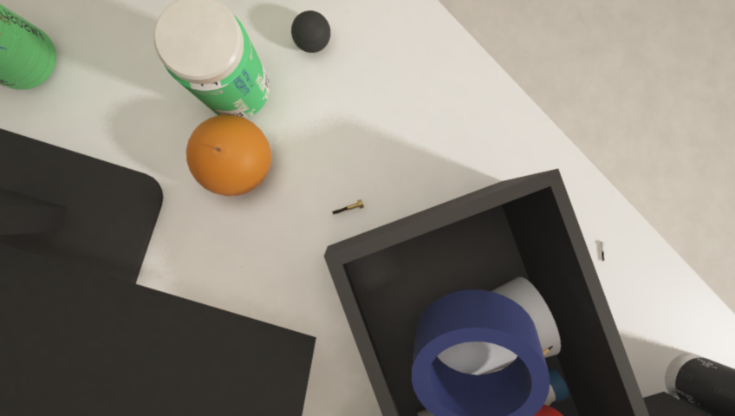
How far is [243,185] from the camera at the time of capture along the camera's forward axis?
39.9cm

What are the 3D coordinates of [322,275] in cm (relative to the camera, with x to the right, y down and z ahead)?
(-4.7, 7.0, 45.5)

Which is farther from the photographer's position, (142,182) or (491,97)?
(491,97)

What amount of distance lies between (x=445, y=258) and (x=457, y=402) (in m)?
0.150

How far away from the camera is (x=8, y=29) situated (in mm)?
373

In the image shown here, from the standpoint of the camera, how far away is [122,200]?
0.434 metres

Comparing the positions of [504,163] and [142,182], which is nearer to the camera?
[142,182]

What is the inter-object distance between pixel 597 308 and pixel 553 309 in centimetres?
8.5

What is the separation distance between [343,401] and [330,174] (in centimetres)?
23.7

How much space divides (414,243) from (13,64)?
40.9cm

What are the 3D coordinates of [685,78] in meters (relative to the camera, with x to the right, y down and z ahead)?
(0.841, -0.343, 1.155)

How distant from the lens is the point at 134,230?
434mm

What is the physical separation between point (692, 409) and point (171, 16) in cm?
59.0

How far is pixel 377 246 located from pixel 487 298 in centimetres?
9.5

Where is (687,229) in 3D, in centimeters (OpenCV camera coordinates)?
(84.1, 5.6, 114.6)

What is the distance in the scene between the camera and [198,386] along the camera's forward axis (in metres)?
0.209

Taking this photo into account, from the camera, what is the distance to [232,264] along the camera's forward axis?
1.473 ft

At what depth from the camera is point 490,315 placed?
32.2 centimetres

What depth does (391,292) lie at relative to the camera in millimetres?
456

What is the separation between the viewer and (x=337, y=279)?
337 mm
